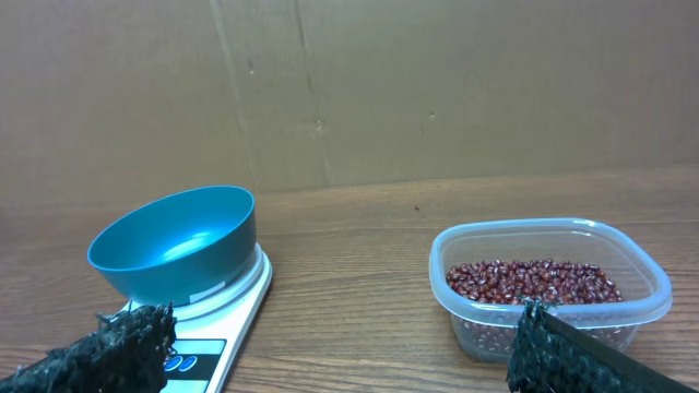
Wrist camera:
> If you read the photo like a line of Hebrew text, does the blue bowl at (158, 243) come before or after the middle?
after
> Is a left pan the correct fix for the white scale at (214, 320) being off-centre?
yes
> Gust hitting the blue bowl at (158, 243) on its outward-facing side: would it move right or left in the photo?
right
